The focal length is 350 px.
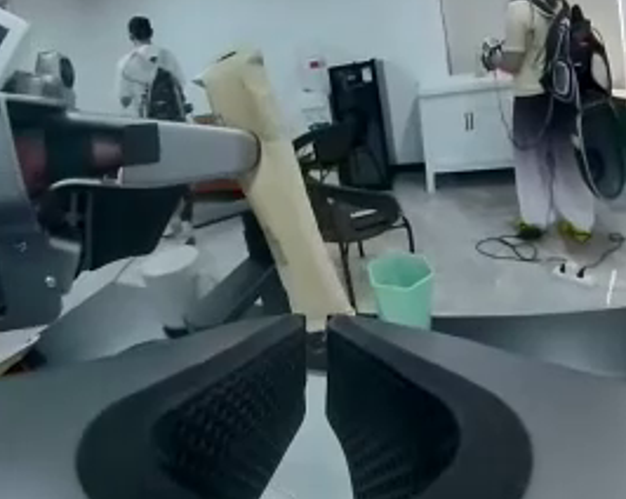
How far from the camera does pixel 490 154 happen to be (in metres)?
2.302

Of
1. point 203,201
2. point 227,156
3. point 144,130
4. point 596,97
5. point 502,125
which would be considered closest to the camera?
point 144,130

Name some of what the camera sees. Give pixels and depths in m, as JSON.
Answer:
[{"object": "toothbrush", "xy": [269, 189], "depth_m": 0.210}]

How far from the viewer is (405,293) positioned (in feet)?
1.151

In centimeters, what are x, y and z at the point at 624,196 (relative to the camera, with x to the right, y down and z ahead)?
(197.9, -20.4, 183.3)

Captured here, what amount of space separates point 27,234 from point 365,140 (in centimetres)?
269.7

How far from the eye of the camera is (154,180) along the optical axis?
16.4 centimetres

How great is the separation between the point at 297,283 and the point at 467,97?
242.4 cm

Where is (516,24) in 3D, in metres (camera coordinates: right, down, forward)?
(0.928, -0.946, 1.226)

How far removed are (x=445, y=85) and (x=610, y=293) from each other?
1.686 metres

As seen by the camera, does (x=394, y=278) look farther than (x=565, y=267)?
No

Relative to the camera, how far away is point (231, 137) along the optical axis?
181 millimetres

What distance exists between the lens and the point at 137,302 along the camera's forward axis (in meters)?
0.583

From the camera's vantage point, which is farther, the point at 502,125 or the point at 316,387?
the point at 502,125

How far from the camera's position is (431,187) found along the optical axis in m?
2.549

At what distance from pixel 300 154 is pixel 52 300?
2431 mm

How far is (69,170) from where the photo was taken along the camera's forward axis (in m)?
0.145

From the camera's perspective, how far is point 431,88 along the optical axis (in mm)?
2220
